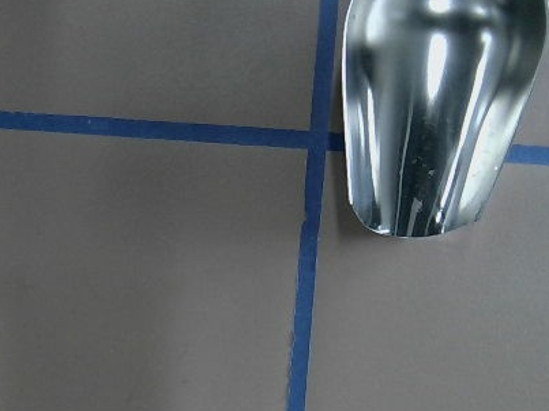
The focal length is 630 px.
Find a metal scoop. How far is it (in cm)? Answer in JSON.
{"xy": [444, 83], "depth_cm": 31.1}
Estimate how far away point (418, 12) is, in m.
0.308
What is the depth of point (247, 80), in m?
0.341
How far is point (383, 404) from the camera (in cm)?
34.4
